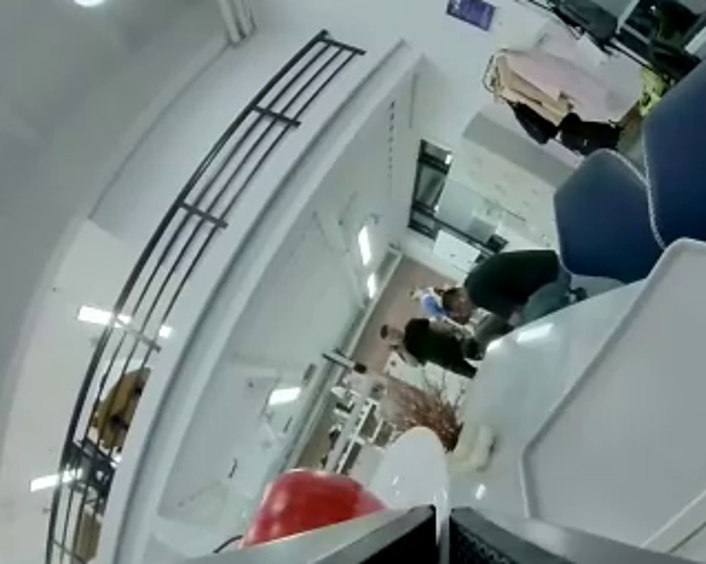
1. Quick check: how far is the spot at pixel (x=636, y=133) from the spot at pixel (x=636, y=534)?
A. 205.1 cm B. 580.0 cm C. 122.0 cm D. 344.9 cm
D
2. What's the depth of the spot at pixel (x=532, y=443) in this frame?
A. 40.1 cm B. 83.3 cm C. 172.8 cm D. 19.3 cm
A
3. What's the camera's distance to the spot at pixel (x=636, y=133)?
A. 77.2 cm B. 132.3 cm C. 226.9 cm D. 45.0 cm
C
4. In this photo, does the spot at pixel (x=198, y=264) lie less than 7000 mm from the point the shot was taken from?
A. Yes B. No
A
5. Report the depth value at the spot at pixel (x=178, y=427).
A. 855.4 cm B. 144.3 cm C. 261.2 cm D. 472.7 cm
C
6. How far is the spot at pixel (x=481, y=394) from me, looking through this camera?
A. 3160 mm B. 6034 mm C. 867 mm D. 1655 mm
C
